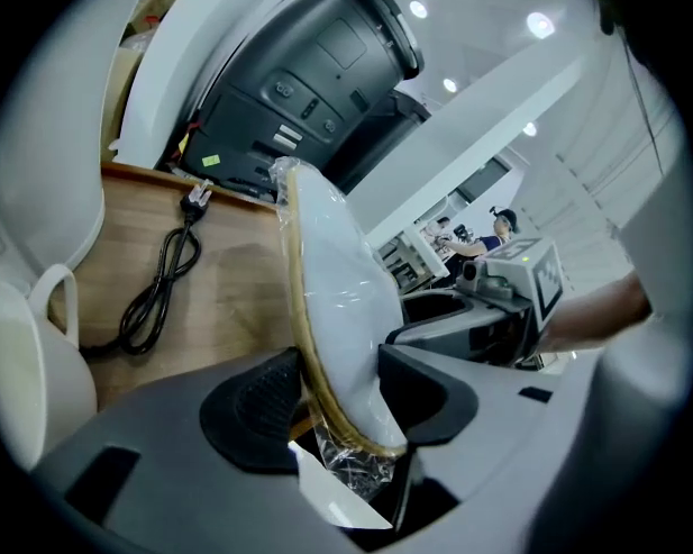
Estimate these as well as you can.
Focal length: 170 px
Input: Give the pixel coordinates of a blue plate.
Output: No blue plate in view, so I can't say.
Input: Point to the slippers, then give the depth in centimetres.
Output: (x=334, y=312), 10.1 cm
